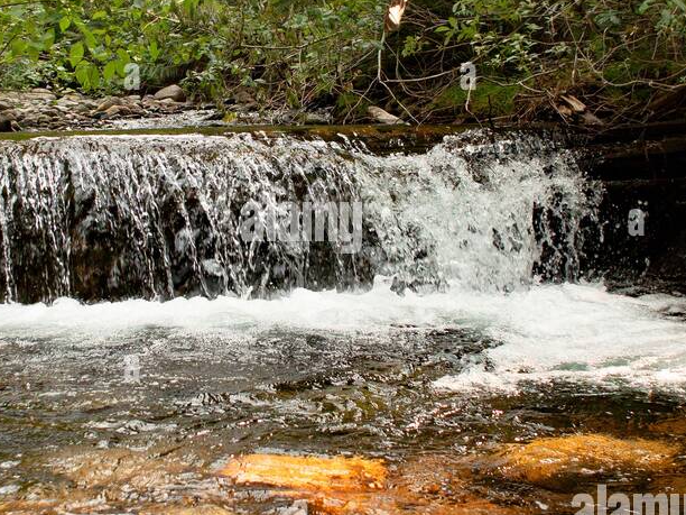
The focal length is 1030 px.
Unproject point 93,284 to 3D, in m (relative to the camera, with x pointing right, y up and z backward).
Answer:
(-2.13, -0.23, -8.72)

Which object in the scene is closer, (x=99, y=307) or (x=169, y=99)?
(x=99, y=307)

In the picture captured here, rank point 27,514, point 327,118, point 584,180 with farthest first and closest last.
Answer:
point 327,118 → point 584,180 → point 27,514

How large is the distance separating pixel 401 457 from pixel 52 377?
247cm

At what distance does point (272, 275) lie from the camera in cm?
881

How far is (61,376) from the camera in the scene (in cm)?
622

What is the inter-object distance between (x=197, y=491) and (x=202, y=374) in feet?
6.36

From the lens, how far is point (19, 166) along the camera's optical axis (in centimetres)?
868

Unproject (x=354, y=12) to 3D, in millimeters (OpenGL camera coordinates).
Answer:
(120, 2594, -11031)

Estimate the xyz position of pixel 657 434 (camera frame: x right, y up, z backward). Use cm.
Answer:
(155, -87, -515)

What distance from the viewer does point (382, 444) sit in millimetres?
4985

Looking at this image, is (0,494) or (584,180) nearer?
(0,494)

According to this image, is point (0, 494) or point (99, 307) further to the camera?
point (99, 307)

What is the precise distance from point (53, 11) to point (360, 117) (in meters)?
3.52

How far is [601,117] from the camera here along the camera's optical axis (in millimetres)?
10025

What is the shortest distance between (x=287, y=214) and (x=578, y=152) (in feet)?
9.17

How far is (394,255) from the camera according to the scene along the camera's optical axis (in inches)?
356

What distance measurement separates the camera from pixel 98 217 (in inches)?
343

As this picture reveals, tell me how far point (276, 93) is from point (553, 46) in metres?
3.52

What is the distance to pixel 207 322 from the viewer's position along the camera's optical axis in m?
7.72

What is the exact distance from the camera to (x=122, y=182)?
28.8ft

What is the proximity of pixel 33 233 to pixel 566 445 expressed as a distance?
17.5 ft

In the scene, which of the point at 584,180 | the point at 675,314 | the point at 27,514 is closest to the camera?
the point at 27,514
